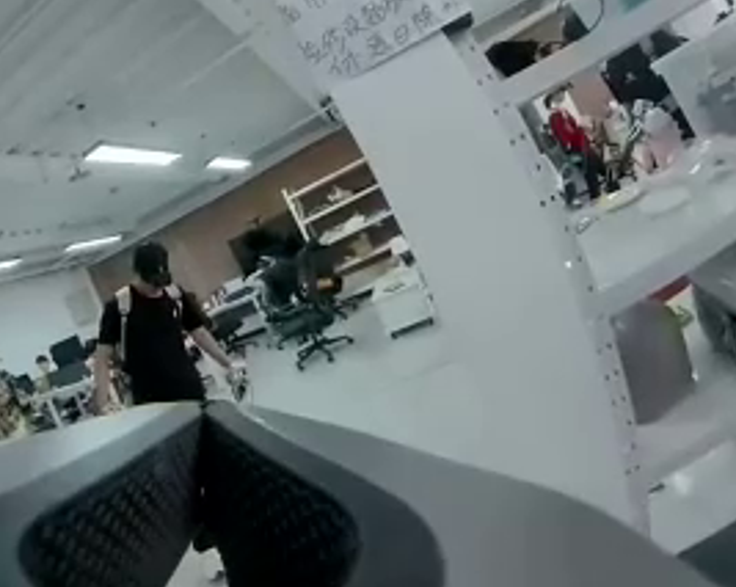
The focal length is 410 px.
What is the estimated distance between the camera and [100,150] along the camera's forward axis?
92.72 inches

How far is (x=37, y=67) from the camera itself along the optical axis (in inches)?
64.94

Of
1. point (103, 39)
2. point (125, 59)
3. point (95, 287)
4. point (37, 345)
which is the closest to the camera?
point (103, 39)

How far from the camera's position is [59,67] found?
5.854 feet

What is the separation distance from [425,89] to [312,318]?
458.2cm

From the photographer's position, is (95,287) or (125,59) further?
(95,287)

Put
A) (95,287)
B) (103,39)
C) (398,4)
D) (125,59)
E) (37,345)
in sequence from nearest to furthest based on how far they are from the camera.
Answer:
1. (398,4)
2. (103,39)
3. (125,59)
4. (37,345)
5. (95,287)

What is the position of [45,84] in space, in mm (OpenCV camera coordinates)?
(-1951, -1296, 1837)

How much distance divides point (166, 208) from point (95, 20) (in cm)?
304.6

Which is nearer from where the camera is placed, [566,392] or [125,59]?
[566,392]

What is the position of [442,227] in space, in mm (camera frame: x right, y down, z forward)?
(122, -104, 698)

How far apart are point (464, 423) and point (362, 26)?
2694 millimetres

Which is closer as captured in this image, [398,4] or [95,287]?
[398,4]

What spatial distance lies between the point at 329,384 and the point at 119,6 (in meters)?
3.57

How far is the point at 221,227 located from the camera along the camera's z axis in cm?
464.7

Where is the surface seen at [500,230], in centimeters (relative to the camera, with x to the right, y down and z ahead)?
(21.3, -9.5, 69.4)

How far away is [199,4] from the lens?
80.54 inches

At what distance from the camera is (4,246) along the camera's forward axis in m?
3.11

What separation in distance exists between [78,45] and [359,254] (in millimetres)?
3795

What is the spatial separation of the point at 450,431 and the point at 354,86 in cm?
261.4

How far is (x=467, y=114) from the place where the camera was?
2.153 feet

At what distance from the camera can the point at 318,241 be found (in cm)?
488.1

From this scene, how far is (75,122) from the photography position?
2.48 metres
